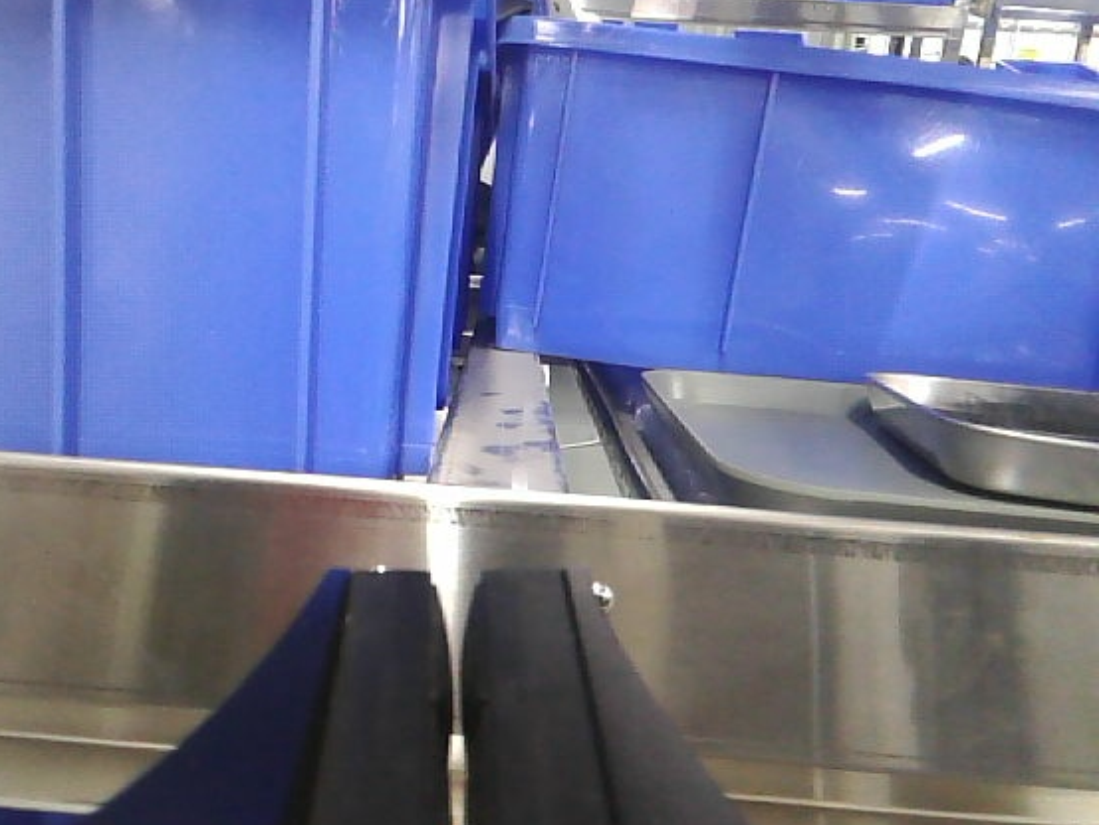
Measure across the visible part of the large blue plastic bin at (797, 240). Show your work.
Actual size: about 16.8 cm
Edge pixels: (788, 374), (810, 49)
Size in the image = sqrt((810 - 788)^2 + (374 - 49)^2) = 326 px
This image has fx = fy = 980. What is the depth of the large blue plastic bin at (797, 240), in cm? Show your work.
Distance = focal length * actual size / size in the image = 980 * 16.8 / 326 = 50.5 cm
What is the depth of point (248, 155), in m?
0.28
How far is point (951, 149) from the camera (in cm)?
51.2
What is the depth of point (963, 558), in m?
0.26
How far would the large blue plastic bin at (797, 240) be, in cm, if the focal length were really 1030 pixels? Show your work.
Distance = focal length * actual size / size in the image = 1030 * 16.8 / 326 = 53.1 cm
